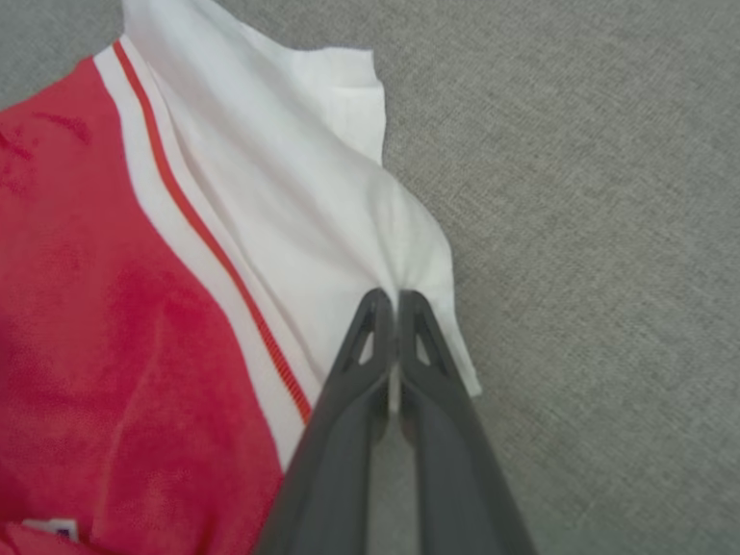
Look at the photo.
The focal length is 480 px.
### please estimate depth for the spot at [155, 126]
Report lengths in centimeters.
15.2

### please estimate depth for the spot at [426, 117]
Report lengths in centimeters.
15.0

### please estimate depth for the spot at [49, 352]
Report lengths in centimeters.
14.1

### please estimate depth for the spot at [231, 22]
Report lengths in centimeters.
16.0

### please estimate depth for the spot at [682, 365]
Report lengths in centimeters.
12.3

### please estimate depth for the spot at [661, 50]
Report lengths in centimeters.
14.8

